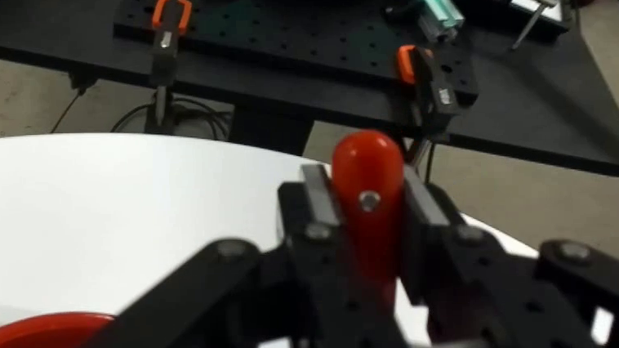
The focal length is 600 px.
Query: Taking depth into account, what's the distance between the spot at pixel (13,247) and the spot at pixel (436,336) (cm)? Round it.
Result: 28cm.
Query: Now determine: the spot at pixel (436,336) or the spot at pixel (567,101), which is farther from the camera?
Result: The spot at pixel (567,101).
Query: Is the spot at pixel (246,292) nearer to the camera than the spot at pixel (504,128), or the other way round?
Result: The spot at pixel (246,292).
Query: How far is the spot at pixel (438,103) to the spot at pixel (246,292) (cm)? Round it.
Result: 35cm.
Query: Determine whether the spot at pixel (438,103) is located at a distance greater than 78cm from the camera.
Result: No.
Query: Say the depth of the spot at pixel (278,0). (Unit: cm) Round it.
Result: 53cm.
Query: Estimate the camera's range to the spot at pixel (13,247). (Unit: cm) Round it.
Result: 34cm.
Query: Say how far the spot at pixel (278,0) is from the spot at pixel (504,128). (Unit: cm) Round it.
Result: 22cm.
